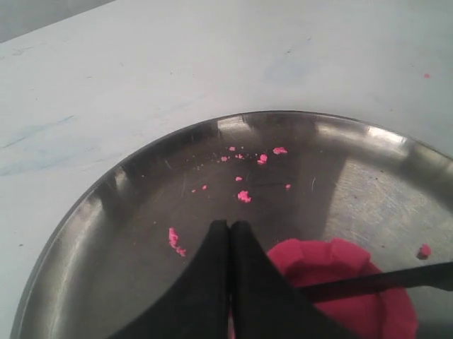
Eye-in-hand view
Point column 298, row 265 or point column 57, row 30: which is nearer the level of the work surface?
Point column 57, row 30.
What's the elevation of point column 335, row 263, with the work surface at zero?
3.8cm.
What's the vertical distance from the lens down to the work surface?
16.7cm.
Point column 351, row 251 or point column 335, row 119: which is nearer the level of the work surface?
Point column 335, row 119.
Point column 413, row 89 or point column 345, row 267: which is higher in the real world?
Point column 345, row 267.
